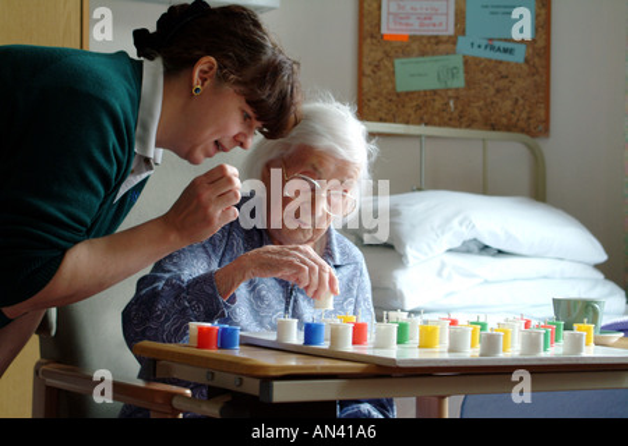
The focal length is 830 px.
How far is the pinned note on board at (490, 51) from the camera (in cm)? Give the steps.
Edges: (456, 45), (525, 54)
Actual span ≈ 25.0 cm
Apparent span = √((525 - 456)² + (54 - 45)²) = 70 px
Depth = focal length · actual span / apparent span = 830 · 25.0 / 70 = 296.4 cm
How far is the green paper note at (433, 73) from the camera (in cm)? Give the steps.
Edges: (394, 75), (464, 71)
Actual span ≈ 24.3 cm
Apparent span = √((464 - 394)² + (75 - 71)²) = 70 px
Depth = focal length · actual span / apparent span = 830 · 24.3 / 70 = 288.1 cm
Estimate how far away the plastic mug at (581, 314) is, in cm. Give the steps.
Edges: (553, 311), (602, 317)
Actual span ≈ 8.4 cm
Apparent span = √((602 - 553)² + (317 - 311)²) = 49 px
Depth = focal length · actual span / apparent span = 830 · 8.4 / 49 = 142.3 cm
